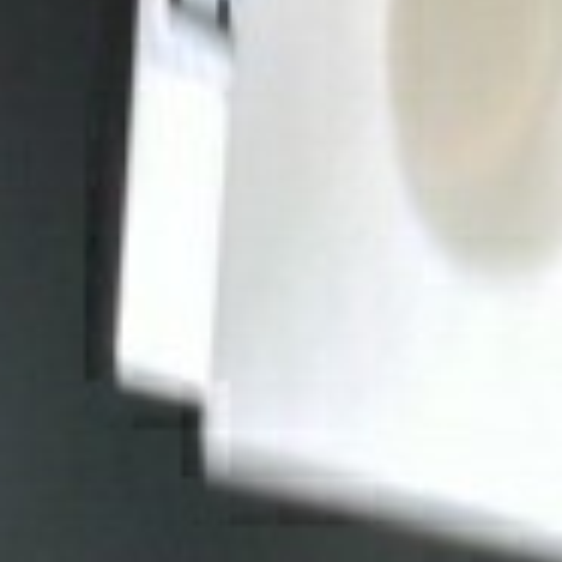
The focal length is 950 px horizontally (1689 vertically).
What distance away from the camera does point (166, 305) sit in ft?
0.53

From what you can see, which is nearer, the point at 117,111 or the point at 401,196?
the point at 401,196

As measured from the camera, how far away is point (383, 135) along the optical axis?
97 millimetres

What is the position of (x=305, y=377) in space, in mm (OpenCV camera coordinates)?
(3, 6, 101)

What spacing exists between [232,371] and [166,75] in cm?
6.0

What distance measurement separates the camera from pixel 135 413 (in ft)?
0.54

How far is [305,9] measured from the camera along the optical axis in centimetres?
9.5

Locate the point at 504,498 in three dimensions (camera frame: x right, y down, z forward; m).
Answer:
(0.024, 0.013, 0.104)

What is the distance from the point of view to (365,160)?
0.320 ft

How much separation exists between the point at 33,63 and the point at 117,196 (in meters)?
0.02

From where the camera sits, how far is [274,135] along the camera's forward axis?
9.7 cm

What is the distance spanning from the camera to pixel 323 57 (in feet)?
0.31

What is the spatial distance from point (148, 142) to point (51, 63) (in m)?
0.02

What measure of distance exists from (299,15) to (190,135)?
6.4cm

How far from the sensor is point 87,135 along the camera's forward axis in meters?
0.16

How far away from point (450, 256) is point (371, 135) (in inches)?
0.45

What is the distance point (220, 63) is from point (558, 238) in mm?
67

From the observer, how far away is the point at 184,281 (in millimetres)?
161

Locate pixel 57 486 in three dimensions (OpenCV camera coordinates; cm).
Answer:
(-3.9, 2.0, 16.7)

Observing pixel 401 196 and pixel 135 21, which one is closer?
pixel 401 196
